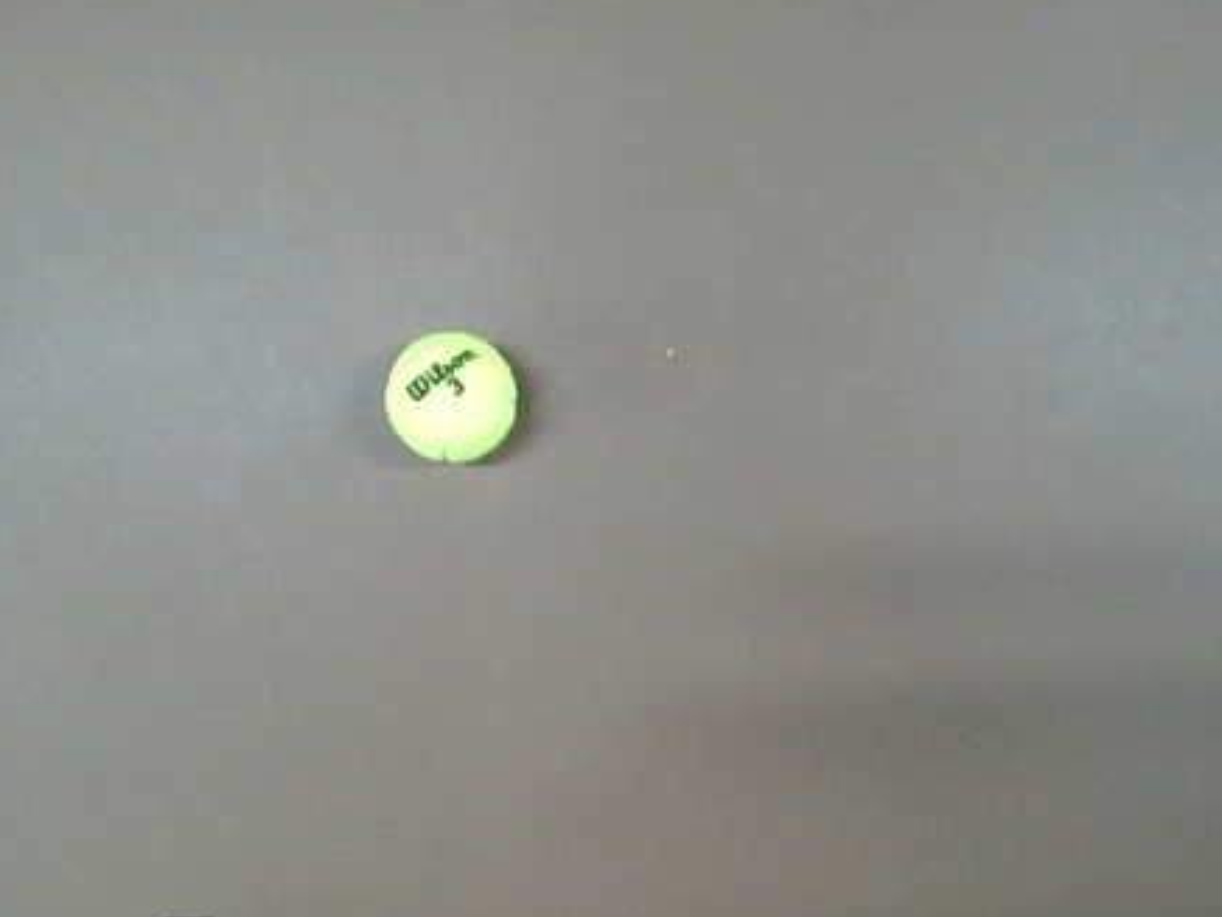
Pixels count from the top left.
will need to grip the ball located at (452, 388), how wide is it
(A) 4.0 cm (B) 6.8 cm
B
